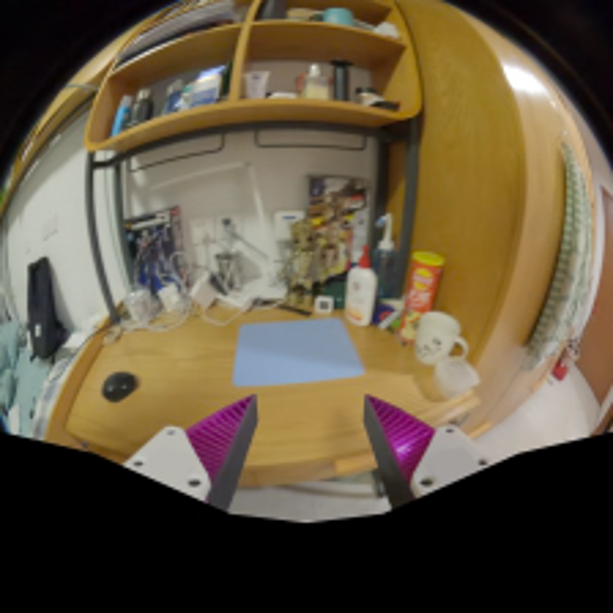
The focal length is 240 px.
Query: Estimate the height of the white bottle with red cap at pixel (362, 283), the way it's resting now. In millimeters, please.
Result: ~146 millimetres
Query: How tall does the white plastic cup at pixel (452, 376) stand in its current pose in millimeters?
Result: ~43 millimetres
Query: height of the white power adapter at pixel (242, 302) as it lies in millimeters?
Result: ~39 millimetres
